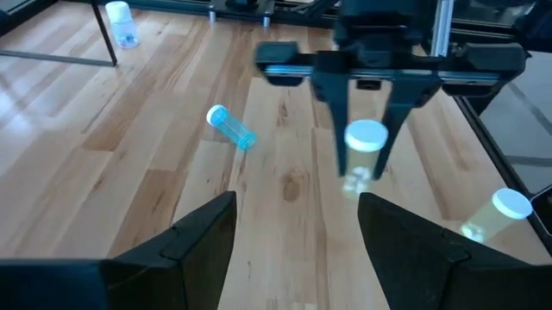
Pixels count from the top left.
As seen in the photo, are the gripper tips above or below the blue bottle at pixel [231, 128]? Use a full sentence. In the photo, the gripper tips are below the blue bottle at pixel [231, 128].
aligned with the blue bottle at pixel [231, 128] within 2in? No
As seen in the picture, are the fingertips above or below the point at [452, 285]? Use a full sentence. The fingertips appear above the point at [452, 285] in the picture.
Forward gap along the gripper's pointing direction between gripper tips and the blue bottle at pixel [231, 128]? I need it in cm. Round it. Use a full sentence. Measured along the approach axis, the fingertips are short of the blue bottle at pixel [231, 128] by 22cm.
